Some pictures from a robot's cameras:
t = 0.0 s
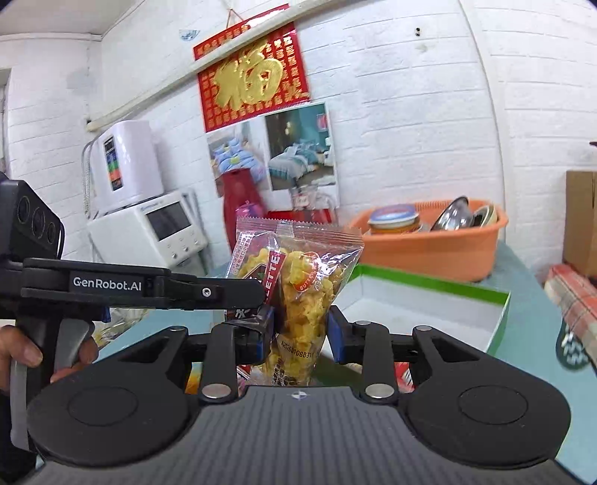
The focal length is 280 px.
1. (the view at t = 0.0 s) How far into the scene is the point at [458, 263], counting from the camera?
~42.1 cm
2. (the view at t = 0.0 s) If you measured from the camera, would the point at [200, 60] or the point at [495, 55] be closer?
the point at [495, 55]
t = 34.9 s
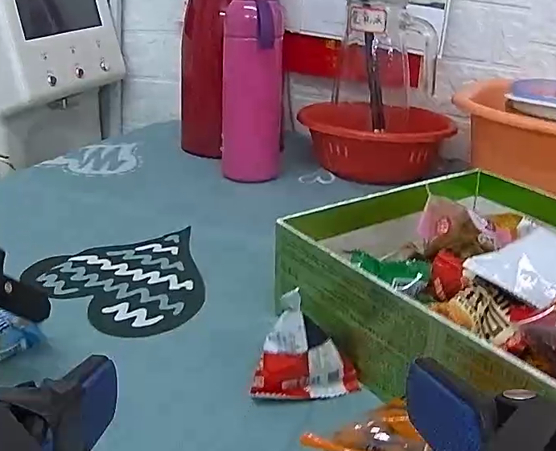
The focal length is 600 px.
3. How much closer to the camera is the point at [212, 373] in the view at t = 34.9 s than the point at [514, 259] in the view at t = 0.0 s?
13.2 cm
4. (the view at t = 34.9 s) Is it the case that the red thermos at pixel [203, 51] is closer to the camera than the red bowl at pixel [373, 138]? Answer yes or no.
no
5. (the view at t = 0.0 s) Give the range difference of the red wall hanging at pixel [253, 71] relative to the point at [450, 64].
~17.4 cm
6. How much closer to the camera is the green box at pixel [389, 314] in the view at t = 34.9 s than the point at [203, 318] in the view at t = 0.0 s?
25.2 cm
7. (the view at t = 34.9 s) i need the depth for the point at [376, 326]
~30.1 cm
